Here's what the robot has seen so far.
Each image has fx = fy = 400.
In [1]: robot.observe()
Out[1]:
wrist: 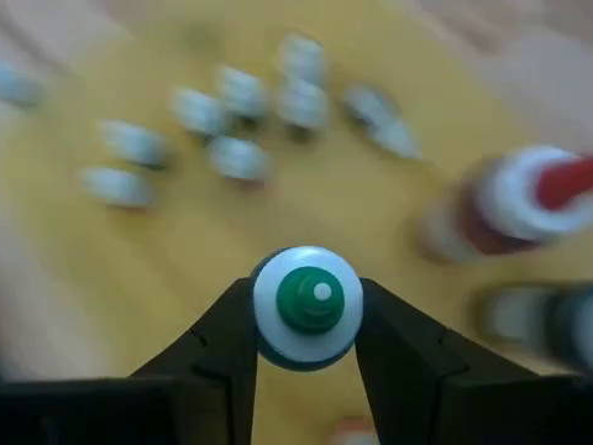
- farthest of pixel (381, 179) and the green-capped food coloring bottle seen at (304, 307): pixel (381, 179)
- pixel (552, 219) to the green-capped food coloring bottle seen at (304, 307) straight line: 10 cm
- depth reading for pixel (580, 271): 22 cm
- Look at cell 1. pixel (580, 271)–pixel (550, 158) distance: 11 cm
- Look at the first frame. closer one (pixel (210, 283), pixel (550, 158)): pixel (550, 158)
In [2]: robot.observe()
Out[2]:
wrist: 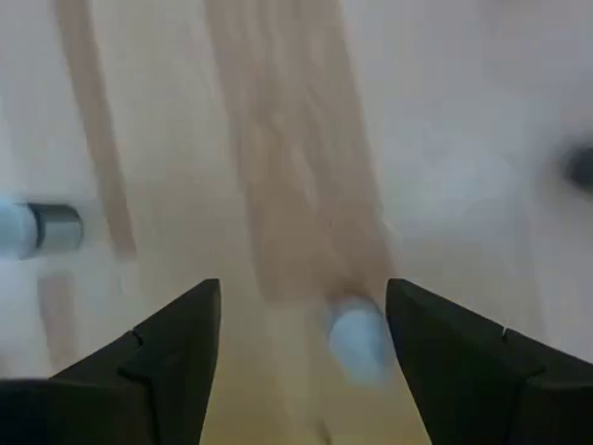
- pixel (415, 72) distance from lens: 13 cm
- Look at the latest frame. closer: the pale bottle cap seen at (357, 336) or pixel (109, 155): the pale bottle cap seen at (357, 336)
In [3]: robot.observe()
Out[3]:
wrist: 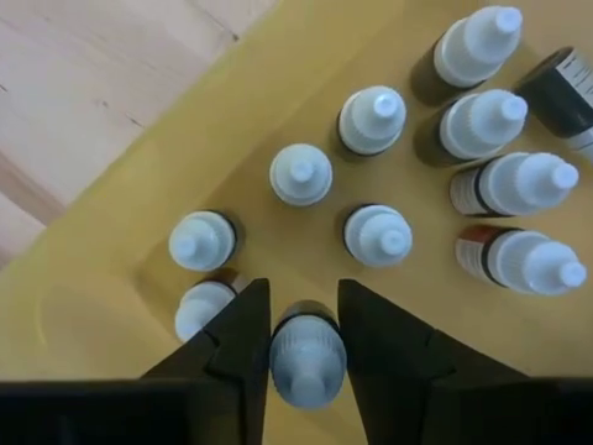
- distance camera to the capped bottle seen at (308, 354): 8 cm
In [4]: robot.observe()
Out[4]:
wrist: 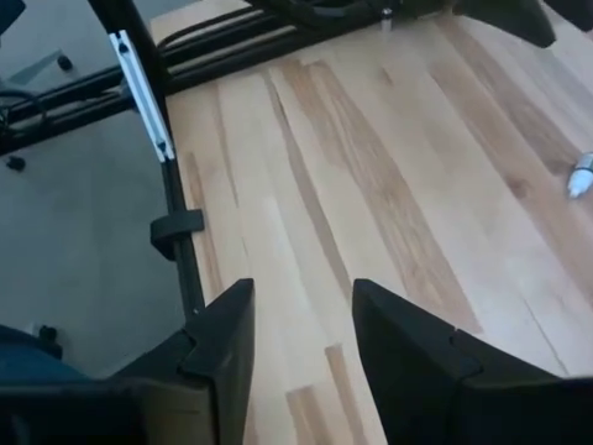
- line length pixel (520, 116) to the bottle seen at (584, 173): 9 cm
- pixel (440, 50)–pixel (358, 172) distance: 20 cm
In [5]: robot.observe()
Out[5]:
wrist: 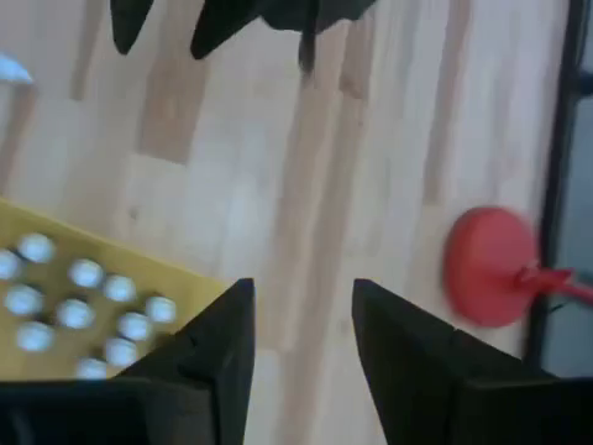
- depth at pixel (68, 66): 29 cm
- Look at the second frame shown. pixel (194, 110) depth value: 14 cm
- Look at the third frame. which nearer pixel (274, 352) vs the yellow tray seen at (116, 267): pixel (274, 352)
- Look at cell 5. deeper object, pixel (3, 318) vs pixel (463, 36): pixel (463, 36)
